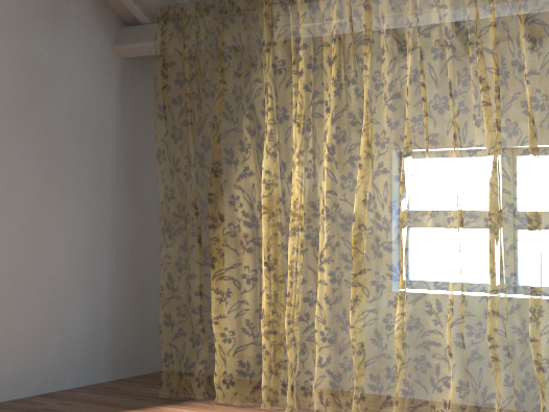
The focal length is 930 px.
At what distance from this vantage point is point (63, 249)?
245 inches

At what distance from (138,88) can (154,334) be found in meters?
1.85

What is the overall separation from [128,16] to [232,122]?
963cm

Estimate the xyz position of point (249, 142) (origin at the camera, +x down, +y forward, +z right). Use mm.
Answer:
(-1103, 15956, -424)

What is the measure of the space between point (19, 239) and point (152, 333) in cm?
153

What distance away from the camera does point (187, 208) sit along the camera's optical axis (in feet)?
48.3

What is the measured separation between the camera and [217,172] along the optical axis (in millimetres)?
27040

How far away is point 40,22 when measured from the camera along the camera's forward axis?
19.7ft

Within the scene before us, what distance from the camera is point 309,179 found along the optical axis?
49.0 feet

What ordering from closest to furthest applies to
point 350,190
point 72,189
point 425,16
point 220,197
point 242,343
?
point 72,189
point 425,16
point 350,190
point 242,343
point 220,197

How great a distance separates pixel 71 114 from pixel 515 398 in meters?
6.79

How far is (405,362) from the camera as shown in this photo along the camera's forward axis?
44.8 feet

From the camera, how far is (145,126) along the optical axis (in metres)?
6.93

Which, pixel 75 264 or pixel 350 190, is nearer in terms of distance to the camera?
pixel 75 264

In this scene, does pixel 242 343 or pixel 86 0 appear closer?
pixel 86 0

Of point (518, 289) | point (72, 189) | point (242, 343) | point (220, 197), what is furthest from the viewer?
point (220, 197)

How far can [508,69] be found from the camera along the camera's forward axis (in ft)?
41.8

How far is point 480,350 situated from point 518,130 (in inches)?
122

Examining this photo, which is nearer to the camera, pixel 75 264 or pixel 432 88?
pixel 75 264

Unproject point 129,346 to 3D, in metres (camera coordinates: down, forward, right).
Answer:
(1.01, 6.80, -1.05)

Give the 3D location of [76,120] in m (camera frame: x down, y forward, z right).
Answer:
(-0.59, 6.31, -1.35)

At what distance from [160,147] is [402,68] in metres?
5.08

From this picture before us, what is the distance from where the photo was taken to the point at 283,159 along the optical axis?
1566cm
